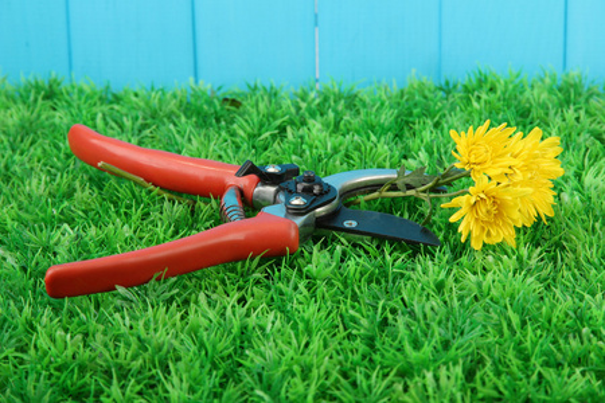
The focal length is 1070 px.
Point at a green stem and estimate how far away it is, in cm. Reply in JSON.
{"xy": [418, 191], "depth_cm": 58.3}
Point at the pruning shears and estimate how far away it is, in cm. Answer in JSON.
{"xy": [237, 233], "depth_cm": 52.9}
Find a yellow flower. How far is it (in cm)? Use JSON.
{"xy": [535, 173], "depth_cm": 54.7}
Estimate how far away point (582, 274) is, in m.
0.55
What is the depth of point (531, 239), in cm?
58.6
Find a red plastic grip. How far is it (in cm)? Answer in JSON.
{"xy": [176, 255], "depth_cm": 51.2}
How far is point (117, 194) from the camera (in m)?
0.65
